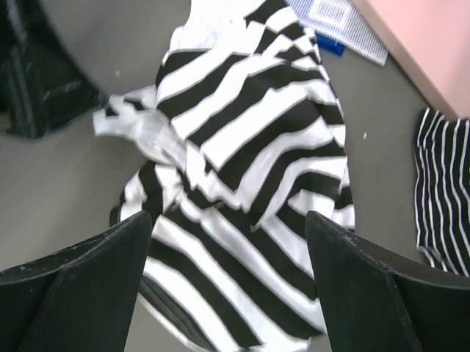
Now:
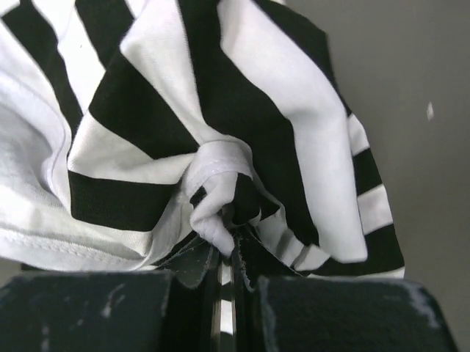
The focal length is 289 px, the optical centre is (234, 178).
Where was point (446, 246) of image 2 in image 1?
[372, 209]
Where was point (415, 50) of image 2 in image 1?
[356, 108]
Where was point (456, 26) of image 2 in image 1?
[375, 100]
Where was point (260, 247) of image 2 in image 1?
on the gripper
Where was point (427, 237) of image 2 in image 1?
[363, 204]
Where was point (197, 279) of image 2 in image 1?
on the gripper
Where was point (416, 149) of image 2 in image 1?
[357, 157]
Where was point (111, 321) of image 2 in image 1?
on the gripper
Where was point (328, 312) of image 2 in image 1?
on the gripper
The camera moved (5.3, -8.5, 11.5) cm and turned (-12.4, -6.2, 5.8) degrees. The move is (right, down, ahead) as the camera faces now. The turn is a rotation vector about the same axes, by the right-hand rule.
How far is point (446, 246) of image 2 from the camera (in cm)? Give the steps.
In image 1: (372, 209)
Lens distortion: small
Without the rotation = (372, 209) rotated by (12.4, 6.2, -5.8) degrees = (413, 129)
Parallax in y = 129 − 246 = -117 px
Pixels from centre = 129 − 178 = -49 px
Depth = (focal length × move down − pixels from centre × move ahead) / parallax = (289 × (-8.5) − (-49) × 11.5) / (-117) = (-2456.5 − (-563.5)) / (-117) = -1893 / (-117) = 16.2 cm
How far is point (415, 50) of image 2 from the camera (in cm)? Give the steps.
In image 1: (356, 108)
Lens distortion: small
Without the rotation = (356, 108) rotated by (12.4, 6.2, -5.8) degrees = (396, 15)
Parallax in y = 15 − 50 = -35 px
Pixels from centre = 15 − 178 = -163 px
Depth = (focal length × move down − pixels from centre × move ahead) / parallax = (289 × (-8.5) − (-163) × 11.5) / (-35) = (-2456.5 − (-1874.5)) / (-35) = -582 / (-35) = 16.6 cm
